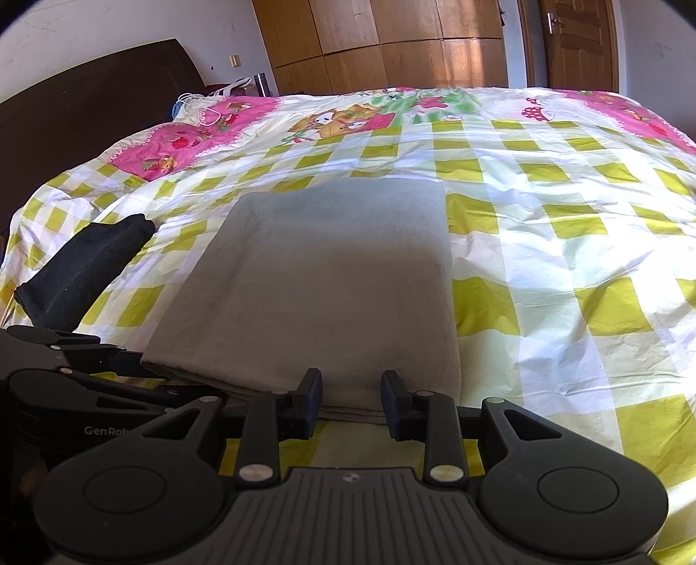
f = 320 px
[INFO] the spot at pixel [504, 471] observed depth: 0.053 meters
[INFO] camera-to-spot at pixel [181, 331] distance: 0.178 meters
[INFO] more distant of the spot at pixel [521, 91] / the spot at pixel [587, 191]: the spot at pixel [521, 91]
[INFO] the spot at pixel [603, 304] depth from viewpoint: 0.180 meters
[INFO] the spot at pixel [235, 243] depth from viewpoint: 0.234 meters
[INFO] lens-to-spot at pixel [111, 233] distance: 0.396 meters
